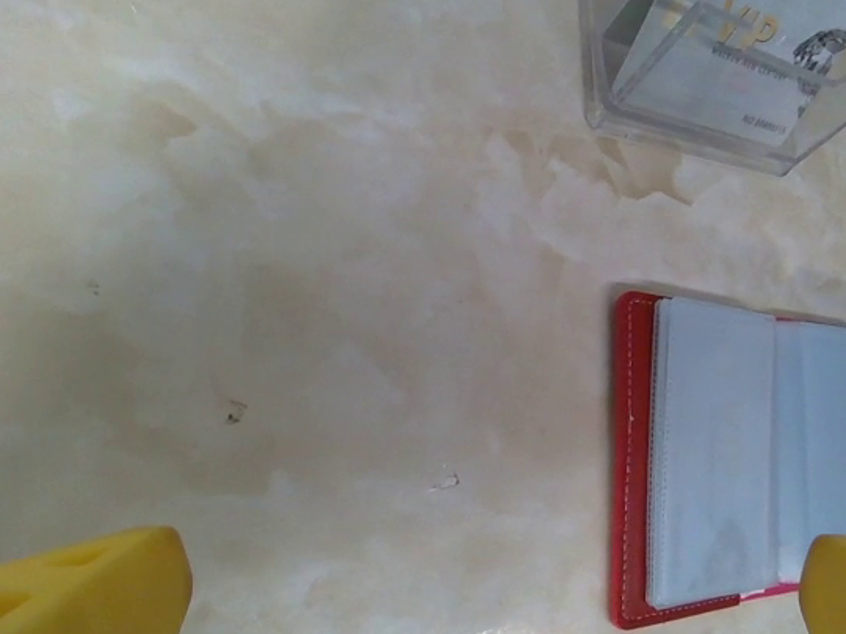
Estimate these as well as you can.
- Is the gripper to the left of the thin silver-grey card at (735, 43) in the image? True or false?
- True.
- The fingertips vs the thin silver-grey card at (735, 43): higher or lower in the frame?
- In the frame, the fingertips appear lower than the thin silver-grey card at (735, 43).
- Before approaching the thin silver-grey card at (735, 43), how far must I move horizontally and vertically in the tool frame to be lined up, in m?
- Go 0.078 m right and 0.071 m up.
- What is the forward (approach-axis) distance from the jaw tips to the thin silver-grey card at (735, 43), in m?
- About 0.151 m along the axis.
